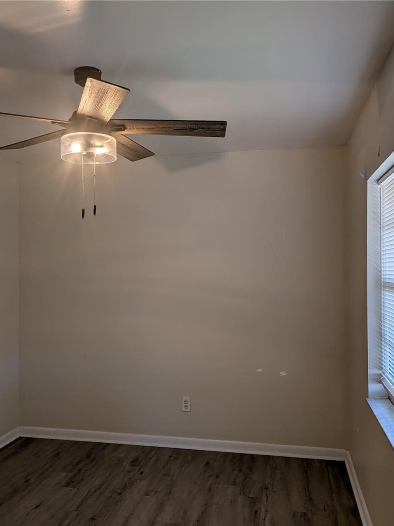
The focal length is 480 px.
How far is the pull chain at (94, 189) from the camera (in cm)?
233.2
